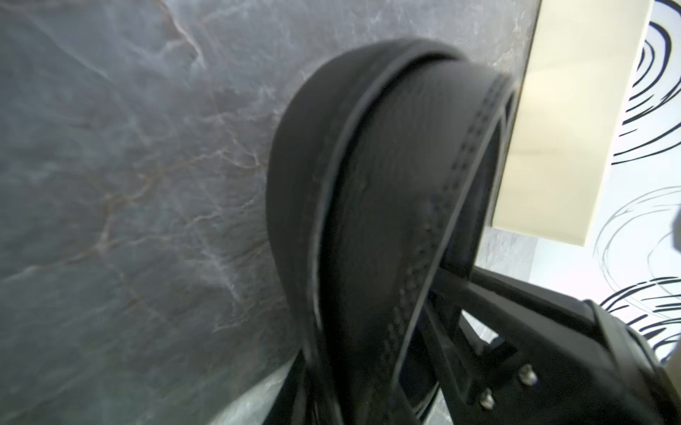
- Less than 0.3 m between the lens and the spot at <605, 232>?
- no
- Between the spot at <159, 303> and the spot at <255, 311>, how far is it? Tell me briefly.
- About 0.03 m, straight-line.
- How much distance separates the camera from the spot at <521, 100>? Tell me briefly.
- Estimated at 0.24 m.
